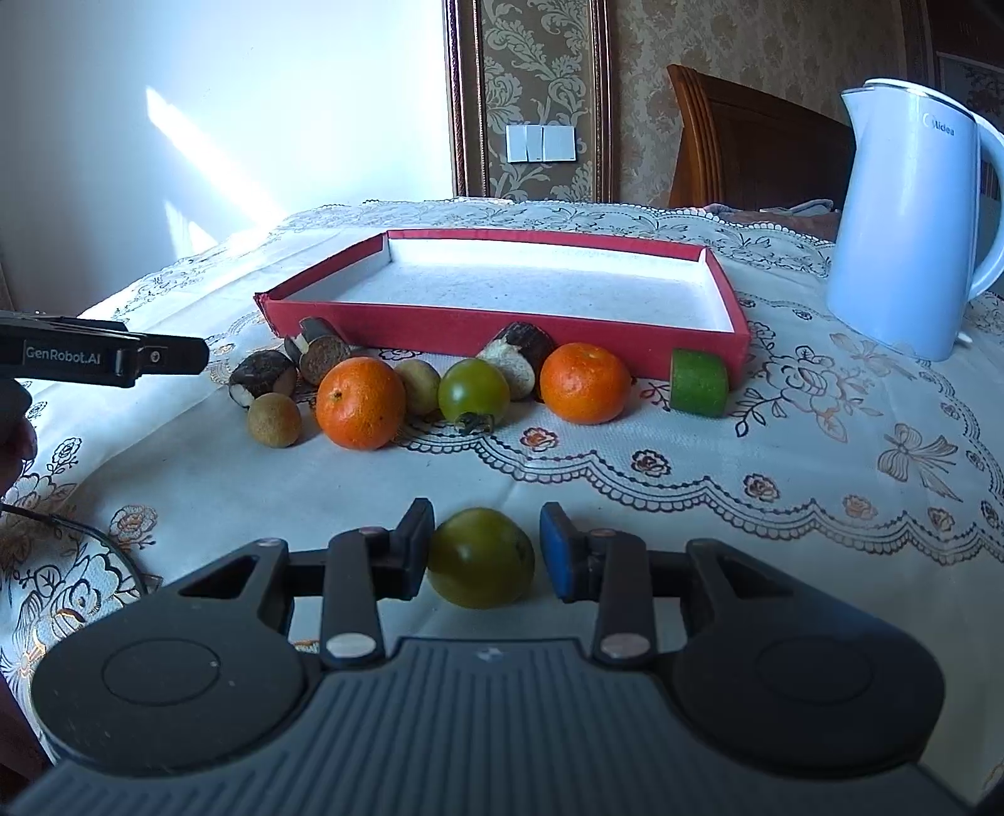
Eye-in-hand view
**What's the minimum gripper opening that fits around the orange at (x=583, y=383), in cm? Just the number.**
4.4

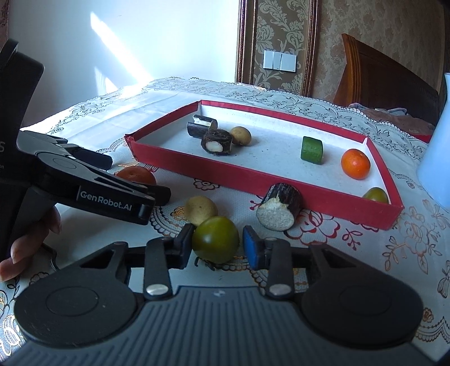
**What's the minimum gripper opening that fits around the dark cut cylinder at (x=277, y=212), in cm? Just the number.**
3.2

